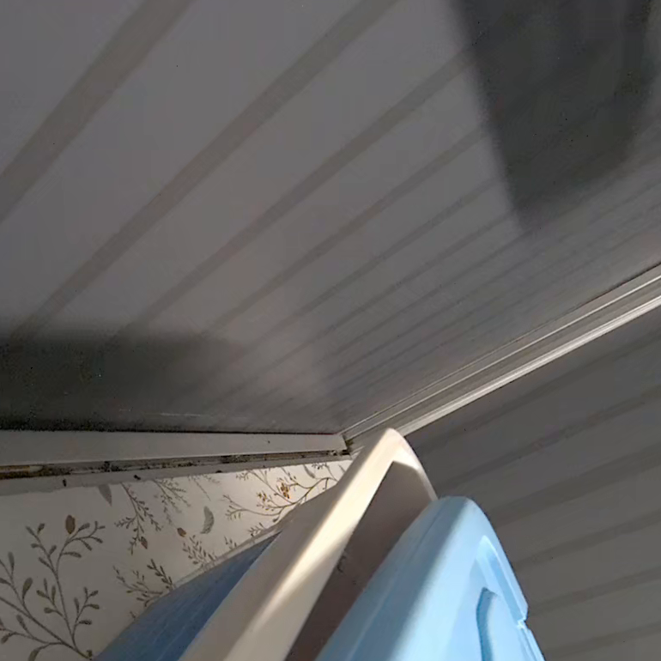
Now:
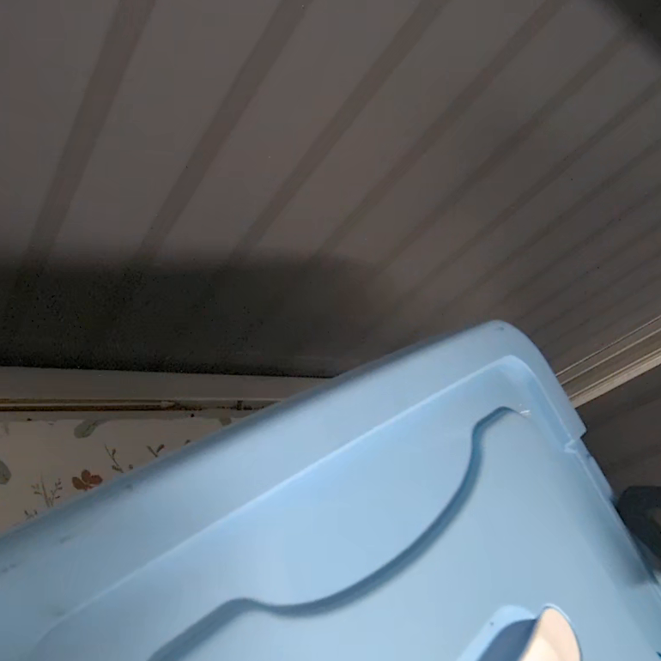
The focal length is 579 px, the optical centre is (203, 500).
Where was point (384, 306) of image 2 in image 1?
[252, 371]
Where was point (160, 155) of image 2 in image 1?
[95, 216]
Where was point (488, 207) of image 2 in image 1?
[358, 295]
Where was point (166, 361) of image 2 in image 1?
[32, 419]
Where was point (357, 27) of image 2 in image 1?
[320, 127]
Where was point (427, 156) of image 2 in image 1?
[331, 249]
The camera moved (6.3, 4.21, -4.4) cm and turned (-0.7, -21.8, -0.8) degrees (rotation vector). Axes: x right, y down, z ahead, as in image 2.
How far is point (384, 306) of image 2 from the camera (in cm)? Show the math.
Same point in image 1: (252, 371)
Lens distortion: small, but non-square pixels can throw off triangulation
Depth by eye ≈ 44.5 cm
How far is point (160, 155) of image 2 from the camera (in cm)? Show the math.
Same point in image 1: (95, 216)
Lens distortion: small, but non-square pixels can throw off triangulation
Depth by eye ≈ 25.9 cm
